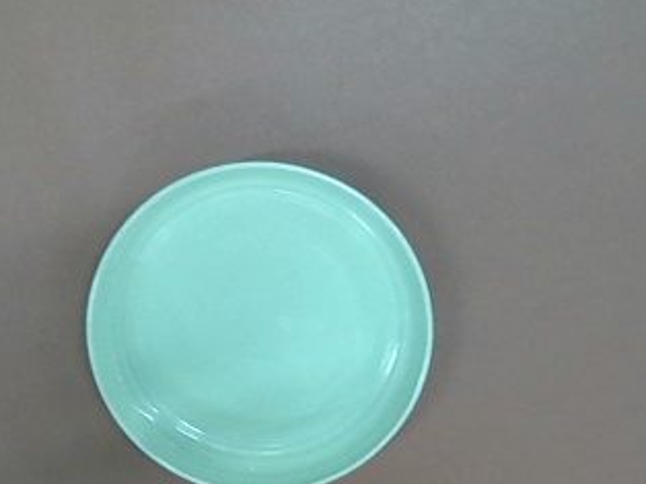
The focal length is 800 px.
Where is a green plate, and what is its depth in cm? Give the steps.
Pixel: (260, 305)
Opposite edges: (87, 328), (433, 328)
Apparent size = 433 − 87 = 346 px
Physical size ≈ 19.8 cm
Depth = focal length × physical size / apparent size = 800 × 19.8 / 346 = 45.8 cm
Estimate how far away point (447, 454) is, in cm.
50.6
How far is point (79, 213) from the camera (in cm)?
46.0
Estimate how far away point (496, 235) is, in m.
0.465
